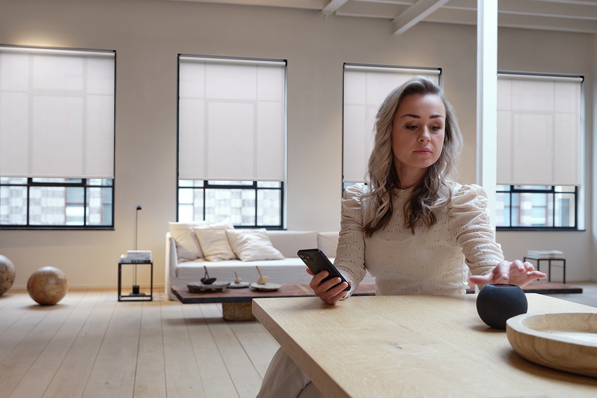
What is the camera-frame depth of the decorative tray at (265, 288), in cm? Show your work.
Edges: (249, 287), (281, 287)
Physical span across the view ≈ 27.6 cm
Span in pixels = 281 - 249 = 32 px
Focal length ≈ 560 px
Depth = focal length · physical span / span in pixels = 560 · 27.6 / 32 = 483.0 cm
